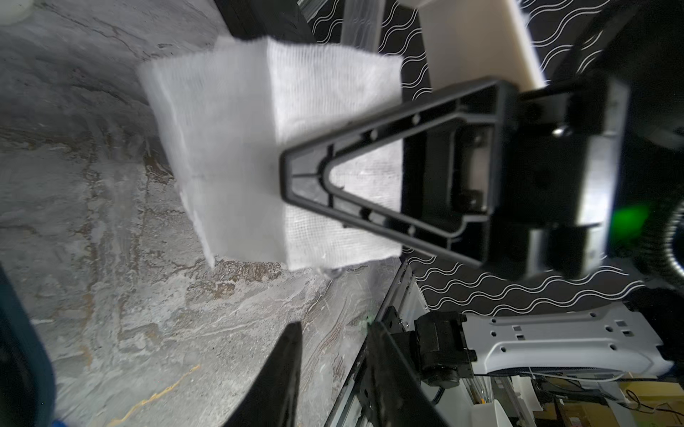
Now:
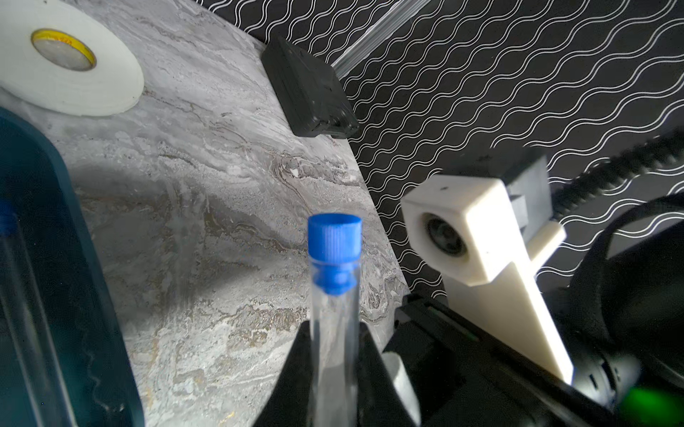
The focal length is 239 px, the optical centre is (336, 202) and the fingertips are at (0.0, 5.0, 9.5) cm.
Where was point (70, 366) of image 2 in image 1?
out of view
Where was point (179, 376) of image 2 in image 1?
[125, 332]
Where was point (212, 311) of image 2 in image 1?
[163, 263]
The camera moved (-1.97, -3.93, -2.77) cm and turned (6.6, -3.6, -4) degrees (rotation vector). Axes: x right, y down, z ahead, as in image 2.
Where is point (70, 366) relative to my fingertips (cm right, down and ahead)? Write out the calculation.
Match in image 1: out of view, so can't triangulate
Estimated depth ~ 16.1 cm
Right of the camera ~ -17.9 cm
Down from the camera ~ 10.4 cm
Offset = (right, down, depth) - fingertips = (-17.9, 10.4, 16.1) - (0.0, 5.0, 9.5) = (-17.9, 5.4, 6.6) cm
Is that point where the fingertips would close? no
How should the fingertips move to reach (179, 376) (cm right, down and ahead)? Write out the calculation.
Match in image 1: (125, 332)
Lens distortion: small
Without the rotation = (125, 332) rotated by (-6.6, 3.6, 4) degrees = (128, 346)
Parallax in x = 128 - 179 = -51 px
Pixels from centre = 128 - 336 = -208 px
Depth = (focal length * move right - pixels from centre * move ahead) / parallax = (239 * (-1.97) - (-208) * (-2.77)) / (-51) = (-470.83 - 576.16) / (-51) = -1046.99 / (-51) = 20.5 cm
Right of the camera ~ -13.5 cm
Down from the camera ~ 14.0 cm
Offset = (right, down, depth) - fingertips = (-13.5, 14.0, 20.5) - (0.0, 5.0, 9.5) = (-13.5, 9.0, 11.0) cm
Is that point where the fingertips would close? no
